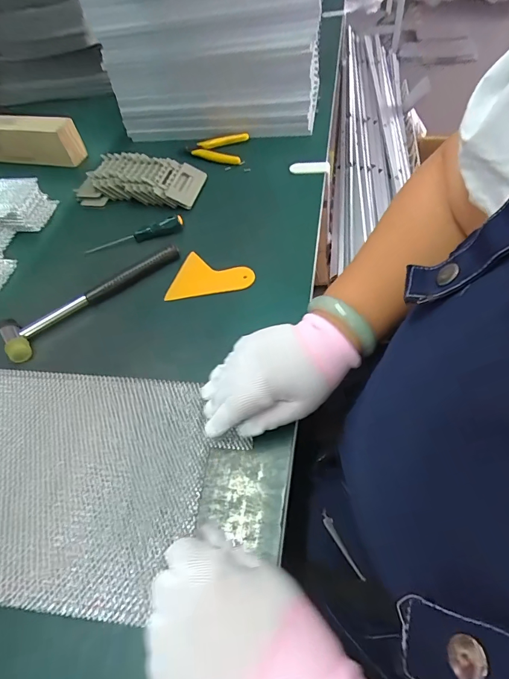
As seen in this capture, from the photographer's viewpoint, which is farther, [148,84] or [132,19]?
[148,84]

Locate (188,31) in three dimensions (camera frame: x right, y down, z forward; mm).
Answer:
(-95, -443, 545)

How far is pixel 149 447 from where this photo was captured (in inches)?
14.14

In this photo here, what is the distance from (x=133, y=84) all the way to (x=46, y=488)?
2.071 feet

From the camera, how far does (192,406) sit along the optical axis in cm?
37.8

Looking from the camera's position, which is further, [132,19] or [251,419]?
[132,19]

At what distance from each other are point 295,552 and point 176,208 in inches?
18.67

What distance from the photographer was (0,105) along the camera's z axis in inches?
36.43

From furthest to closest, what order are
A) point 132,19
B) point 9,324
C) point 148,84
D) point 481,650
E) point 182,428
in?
point 148,84 → point 132,19 → point 9,324 → point 182,428 → point 481,650

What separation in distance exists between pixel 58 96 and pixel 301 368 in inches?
38.19

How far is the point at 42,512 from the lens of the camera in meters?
0.331

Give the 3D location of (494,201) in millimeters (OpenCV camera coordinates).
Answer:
(158, -91, 249)

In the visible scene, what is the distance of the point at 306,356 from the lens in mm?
322

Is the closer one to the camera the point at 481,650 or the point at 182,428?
the point at 481,650

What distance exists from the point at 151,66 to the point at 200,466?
24.41 inches

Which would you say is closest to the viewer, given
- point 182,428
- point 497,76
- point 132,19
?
point 497,76

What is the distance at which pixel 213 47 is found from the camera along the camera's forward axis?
563mm

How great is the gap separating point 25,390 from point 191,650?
0.305 m

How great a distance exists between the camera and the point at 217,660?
0.704 feet

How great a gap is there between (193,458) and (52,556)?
0.439 feet

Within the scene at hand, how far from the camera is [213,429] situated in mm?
330

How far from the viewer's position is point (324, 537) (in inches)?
13.86

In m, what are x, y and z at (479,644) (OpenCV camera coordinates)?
(0.083, 0.113, 0.139)
